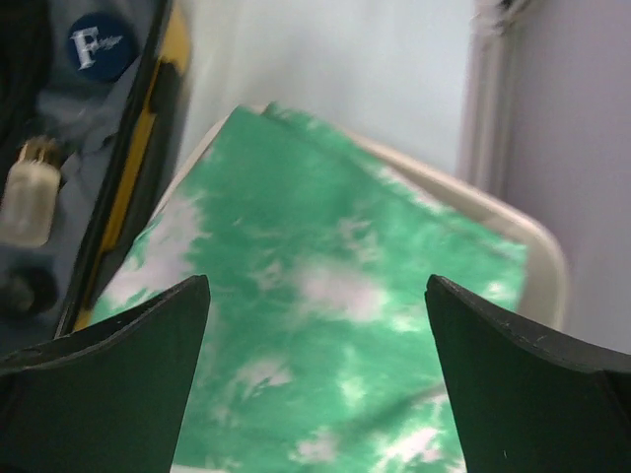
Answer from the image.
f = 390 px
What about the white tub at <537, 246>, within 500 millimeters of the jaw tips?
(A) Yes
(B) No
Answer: A
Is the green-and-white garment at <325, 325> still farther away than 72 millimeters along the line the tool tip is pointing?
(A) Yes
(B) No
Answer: B
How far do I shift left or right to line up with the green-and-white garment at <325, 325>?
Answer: 5 millimeters to the right.
